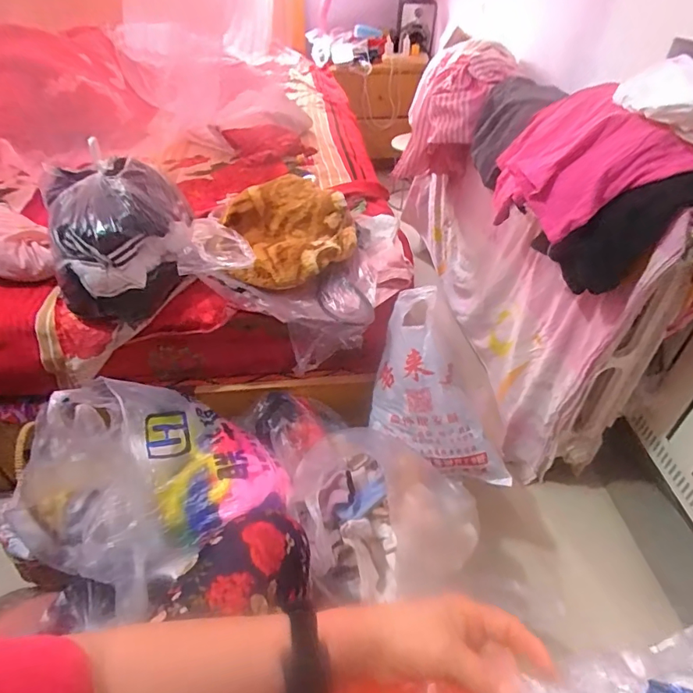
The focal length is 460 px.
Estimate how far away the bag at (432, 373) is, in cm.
83.0
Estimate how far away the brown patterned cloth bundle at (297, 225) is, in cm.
87.8
